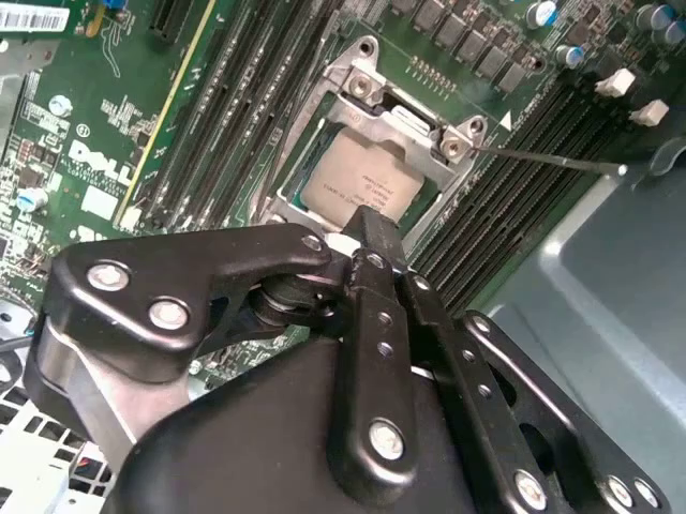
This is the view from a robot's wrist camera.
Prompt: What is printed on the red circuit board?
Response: The circuit board is green, not red, and it has Dell printed on it.

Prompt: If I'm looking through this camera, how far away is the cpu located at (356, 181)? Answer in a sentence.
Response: Looking through the camera, the cpu located at (356, 181) is about 184 millimeters away.

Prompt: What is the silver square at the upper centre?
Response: a computer processor

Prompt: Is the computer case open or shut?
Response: The case is open, with its insides exposed.

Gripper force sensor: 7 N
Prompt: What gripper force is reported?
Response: 7 N

